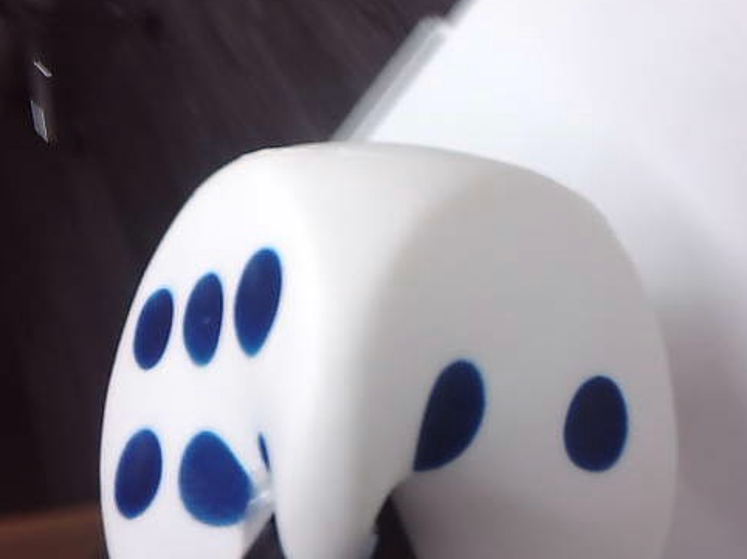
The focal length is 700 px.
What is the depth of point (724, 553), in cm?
17.4
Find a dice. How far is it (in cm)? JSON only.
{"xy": [368, 324], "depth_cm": 9.4}
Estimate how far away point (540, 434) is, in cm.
11.2
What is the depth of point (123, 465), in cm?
11.5
